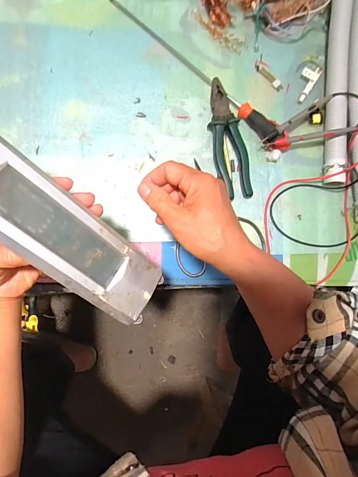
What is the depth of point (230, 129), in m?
0.482
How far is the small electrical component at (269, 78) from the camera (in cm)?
51.5
